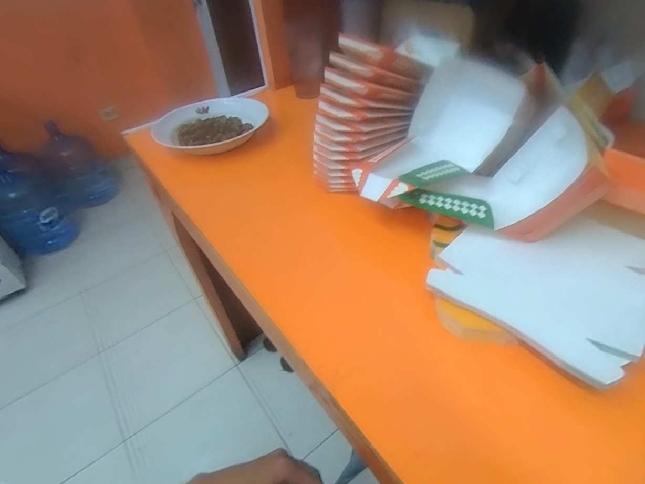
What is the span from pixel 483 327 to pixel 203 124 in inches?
23.69

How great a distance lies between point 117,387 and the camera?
122.4cm

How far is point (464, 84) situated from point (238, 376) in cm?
110.2

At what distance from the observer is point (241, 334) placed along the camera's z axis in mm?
1303

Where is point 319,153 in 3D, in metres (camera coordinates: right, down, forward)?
(-0.004, -0.128, 0.511)

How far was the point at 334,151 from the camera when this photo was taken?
492 mm

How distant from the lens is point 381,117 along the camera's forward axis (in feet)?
1.546

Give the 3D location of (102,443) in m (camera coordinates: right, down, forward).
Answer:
(-0.674, 0.616, 1.076)

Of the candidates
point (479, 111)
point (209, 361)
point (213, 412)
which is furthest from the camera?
point (209, 361)

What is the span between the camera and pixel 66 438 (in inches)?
43.56

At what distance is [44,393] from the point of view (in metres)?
1.227

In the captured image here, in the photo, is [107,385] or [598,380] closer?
[598,380]

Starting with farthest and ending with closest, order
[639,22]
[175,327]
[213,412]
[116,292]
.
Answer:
[116,292]
[175,327]
[213,412]
[639,22]

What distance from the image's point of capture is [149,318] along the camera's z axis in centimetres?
143.2

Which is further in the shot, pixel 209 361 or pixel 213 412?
pixel 209 361

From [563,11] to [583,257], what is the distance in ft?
1.520

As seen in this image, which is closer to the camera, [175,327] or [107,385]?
[107,385]

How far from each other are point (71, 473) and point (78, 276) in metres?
0.859

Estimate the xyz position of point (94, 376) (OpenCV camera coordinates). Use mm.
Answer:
(-815, 480, 1256)

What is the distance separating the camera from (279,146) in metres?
0.662

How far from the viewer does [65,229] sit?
1722 millimetres

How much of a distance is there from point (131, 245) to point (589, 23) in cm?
180.6

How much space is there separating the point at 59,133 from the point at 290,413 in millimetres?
1763
